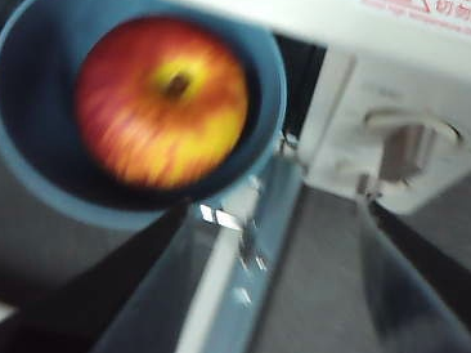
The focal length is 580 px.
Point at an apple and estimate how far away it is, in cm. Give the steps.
Location: (162, 97)
Endpoints: (75, 103), (247, 103)
Size in pixels = 247 - 75 = 172 px
Physical size: about 6.9 cm
Distance = focal length * physical size / size in pixels = 580 * 6.9 / 172 = 23.3 cm
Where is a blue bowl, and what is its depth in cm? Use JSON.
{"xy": [48, 36], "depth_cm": 25.8}
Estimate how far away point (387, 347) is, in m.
0.113
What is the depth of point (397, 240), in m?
0.109
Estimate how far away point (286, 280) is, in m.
0.350
